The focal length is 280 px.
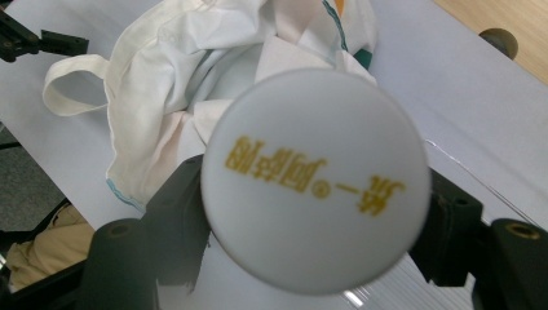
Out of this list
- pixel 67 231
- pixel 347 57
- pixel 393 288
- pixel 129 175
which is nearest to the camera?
pixel 347 57

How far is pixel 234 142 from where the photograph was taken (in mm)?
74

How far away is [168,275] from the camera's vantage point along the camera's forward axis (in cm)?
7.7

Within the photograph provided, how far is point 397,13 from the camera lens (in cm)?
33.9

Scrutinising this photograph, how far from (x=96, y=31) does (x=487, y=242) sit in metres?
0.486

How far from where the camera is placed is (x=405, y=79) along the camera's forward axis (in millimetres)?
333

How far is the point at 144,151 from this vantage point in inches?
11.86

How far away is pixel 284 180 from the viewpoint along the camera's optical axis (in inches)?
2.86

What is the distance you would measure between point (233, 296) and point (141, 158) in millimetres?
200

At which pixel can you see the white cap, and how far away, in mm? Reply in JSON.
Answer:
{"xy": [317, 181], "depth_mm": 72}

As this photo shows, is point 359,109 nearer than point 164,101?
Yes

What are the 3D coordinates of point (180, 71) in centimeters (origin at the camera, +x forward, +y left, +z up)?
(29.6, 9.8, 8.9)

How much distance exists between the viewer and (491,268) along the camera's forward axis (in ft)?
0.226

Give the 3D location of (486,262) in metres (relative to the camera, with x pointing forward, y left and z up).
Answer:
(0.072, -0.055, -0.028)

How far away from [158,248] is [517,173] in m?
0.384

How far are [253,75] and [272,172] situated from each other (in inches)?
11.54

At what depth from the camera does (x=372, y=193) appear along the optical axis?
7.1 centimetres

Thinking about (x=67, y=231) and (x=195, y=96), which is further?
(x=67, y=231)
